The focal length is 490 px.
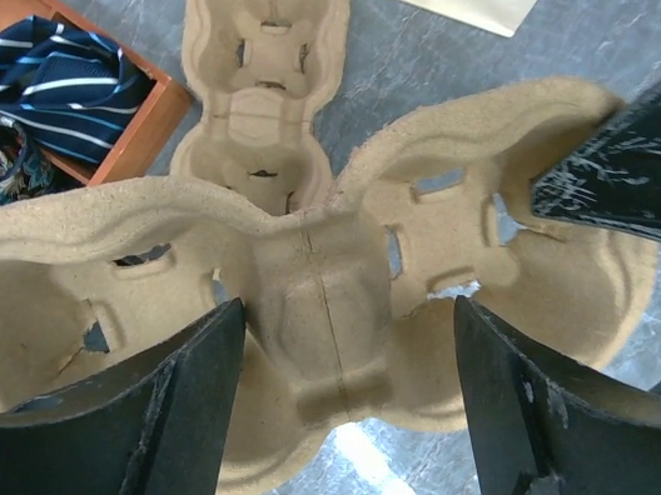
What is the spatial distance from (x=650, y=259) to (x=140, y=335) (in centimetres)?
17.2

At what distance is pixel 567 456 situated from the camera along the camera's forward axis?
0.226 feet

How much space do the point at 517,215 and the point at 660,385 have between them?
0.29 metres

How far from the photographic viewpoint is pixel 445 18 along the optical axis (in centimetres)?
36.2

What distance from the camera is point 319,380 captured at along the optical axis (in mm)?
148

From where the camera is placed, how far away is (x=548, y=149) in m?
0.15

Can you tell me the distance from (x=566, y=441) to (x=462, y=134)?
0.274 feet

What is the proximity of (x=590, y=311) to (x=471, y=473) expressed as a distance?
0.25 m

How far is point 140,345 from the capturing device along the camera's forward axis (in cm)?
17.3

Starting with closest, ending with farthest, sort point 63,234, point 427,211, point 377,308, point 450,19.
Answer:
1. point 63,234
2. point 377,308
3. point 427,211
4. point 450,19

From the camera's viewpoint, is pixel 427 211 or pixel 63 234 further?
pixel 427 211

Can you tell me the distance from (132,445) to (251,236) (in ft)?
0.22

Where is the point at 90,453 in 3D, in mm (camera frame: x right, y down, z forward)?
(-31, 26, 63)

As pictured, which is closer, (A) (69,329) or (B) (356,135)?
(A) (69,329)

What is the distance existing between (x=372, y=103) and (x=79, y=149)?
0.21 metres

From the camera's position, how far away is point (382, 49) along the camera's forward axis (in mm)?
364

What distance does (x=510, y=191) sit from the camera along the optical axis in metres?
0.17

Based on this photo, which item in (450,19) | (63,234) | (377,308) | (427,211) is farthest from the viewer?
(450,19)

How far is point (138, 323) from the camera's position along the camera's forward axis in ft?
0.56

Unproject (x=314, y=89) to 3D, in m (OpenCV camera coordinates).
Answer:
(-0.010, -0.103, 0.319)

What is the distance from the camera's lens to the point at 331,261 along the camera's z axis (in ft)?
0.45

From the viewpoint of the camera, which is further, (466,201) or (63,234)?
(466,201)

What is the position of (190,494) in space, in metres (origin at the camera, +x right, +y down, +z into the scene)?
(-0.029, 0.051, 0.101)
